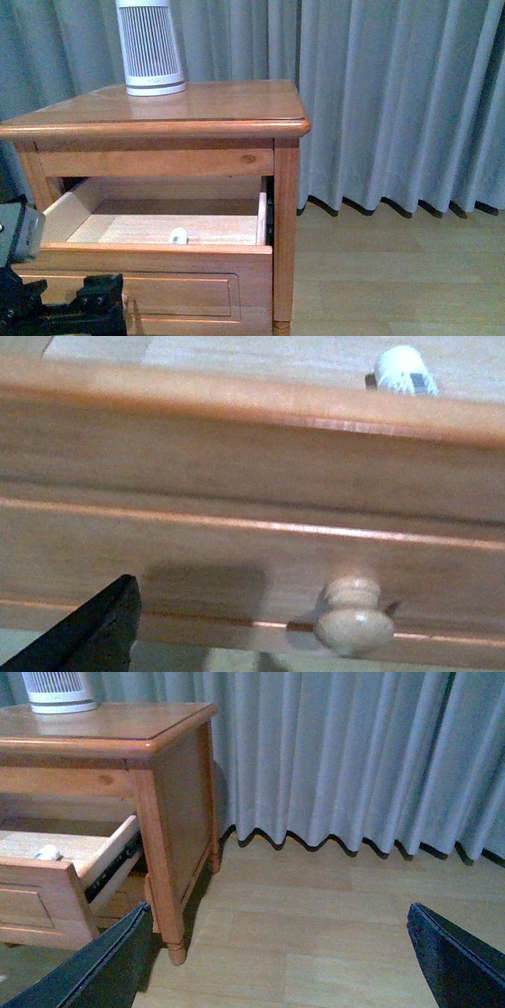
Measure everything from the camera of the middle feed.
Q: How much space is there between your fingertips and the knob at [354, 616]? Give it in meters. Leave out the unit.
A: 0.048
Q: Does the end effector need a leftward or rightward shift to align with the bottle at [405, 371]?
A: right
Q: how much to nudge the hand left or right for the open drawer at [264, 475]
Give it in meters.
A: left by 0.015
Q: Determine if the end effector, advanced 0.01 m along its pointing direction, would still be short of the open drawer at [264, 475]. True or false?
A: true
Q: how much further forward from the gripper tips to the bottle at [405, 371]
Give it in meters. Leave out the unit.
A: 0.180
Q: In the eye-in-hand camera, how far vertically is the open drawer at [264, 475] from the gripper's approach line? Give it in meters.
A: up by 0.014
